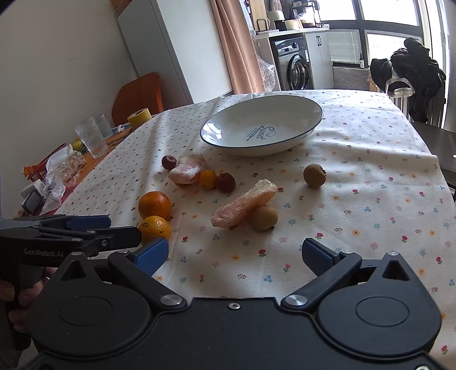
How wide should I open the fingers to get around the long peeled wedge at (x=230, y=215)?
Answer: 0.8 in
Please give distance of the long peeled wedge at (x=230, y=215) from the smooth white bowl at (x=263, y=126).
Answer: 9.3 in
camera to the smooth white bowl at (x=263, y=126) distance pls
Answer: 15.0 in
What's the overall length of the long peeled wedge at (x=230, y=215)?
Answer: 2.9 in
